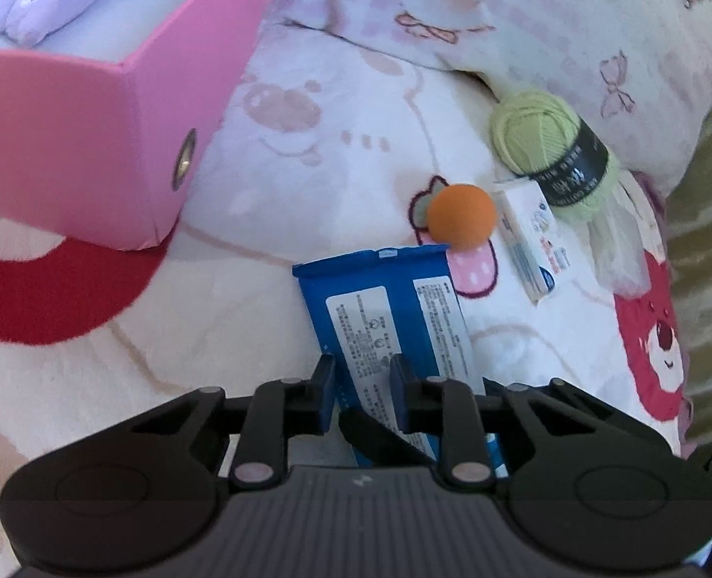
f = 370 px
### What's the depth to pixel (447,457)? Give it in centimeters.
I'd say 6.5 cm.

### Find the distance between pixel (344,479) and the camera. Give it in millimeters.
Maybe 60 mm.

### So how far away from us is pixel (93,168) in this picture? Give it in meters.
It's roughly 0.081 m from the lens.

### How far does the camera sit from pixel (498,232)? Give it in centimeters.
I'd estimate 24.1 cm.

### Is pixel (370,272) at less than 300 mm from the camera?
Yes

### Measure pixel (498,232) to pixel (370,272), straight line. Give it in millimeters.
The distance is about 122 mm.

